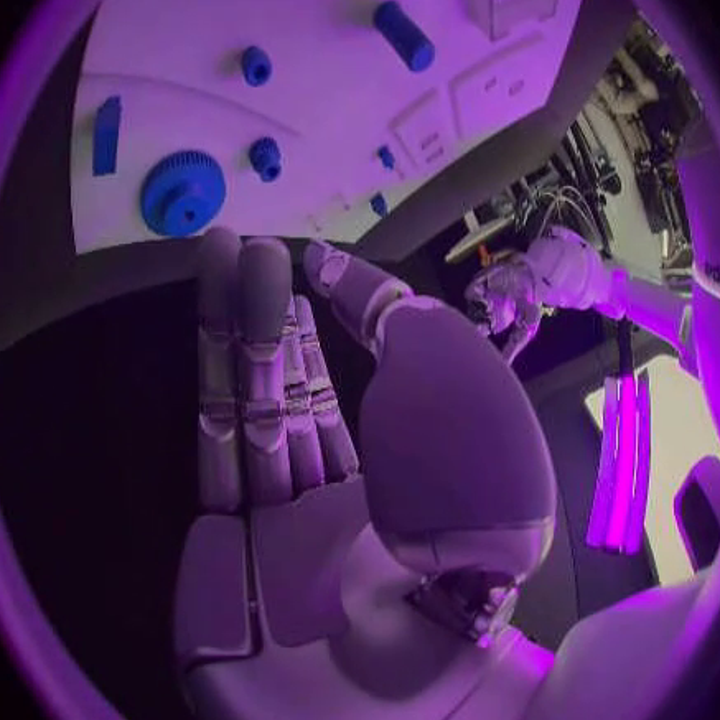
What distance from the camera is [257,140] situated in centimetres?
11.5

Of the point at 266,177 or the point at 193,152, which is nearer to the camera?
the point at 193,152

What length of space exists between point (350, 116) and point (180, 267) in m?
0.201

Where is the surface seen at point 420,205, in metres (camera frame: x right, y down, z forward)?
(0.119, -0.242, 0.383)

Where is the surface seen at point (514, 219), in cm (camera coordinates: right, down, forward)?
(104.6, -75.1, 115.9)

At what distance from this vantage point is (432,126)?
0.562 feet

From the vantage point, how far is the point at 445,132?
0.620ft

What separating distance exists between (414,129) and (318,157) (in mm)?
98

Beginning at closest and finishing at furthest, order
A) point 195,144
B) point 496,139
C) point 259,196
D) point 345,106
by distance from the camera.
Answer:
point 195,144 < point 345,106 < point 259,196 < point 496,139

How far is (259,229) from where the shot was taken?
20.8cm

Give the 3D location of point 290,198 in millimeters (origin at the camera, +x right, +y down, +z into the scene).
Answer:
(-69, -128, 192)

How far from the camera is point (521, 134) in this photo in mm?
245

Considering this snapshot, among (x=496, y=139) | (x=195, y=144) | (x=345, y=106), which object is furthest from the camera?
(x=496, y=139)

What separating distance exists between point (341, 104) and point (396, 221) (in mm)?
307

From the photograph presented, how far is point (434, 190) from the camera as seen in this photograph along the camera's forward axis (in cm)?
34.4

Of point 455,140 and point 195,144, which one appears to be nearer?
point 195,144

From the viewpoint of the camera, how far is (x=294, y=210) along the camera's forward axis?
213mm

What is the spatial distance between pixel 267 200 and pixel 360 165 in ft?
0.329

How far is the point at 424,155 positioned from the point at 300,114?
0.562ft

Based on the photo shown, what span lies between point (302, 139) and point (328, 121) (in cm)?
2.3

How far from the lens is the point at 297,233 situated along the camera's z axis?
0.257 metres

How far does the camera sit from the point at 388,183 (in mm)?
260

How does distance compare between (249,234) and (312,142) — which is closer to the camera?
(312,142)
